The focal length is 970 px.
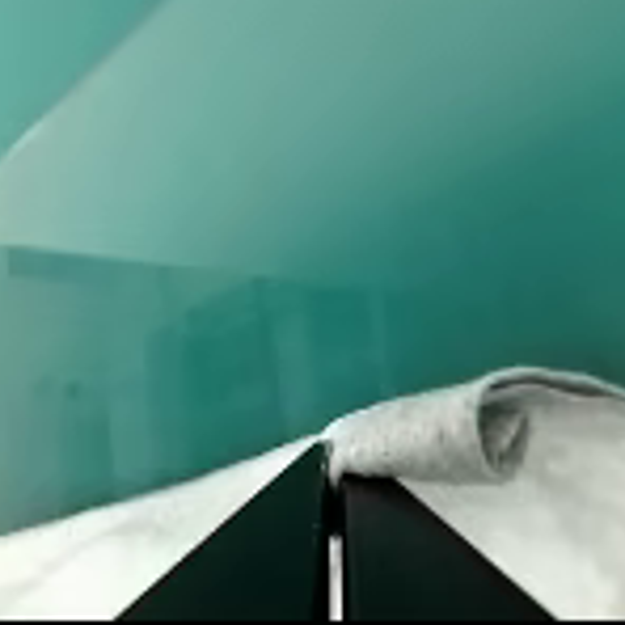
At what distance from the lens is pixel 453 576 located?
0.114 metres

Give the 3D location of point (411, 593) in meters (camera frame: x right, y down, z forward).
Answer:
(0.011, 0.032, 0.110)

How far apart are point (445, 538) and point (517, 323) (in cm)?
11.1

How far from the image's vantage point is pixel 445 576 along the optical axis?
11.4 centimetres

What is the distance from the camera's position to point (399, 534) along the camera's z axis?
0.127m

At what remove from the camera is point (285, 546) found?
123 mm

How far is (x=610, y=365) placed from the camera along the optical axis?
211mm

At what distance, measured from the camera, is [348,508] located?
13.9cm

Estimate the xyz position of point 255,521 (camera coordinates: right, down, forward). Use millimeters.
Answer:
(-8, 28, 131)

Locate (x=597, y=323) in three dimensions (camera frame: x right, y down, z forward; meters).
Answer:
(0.063, 0.002, 0.215)

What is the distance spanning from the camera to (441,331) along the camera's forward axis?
0.798 feet

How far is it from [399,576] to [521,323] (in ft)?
0.404

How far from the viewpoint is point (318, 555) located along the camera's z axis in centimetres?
12.7

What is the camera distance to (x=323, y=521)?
13.8 cm
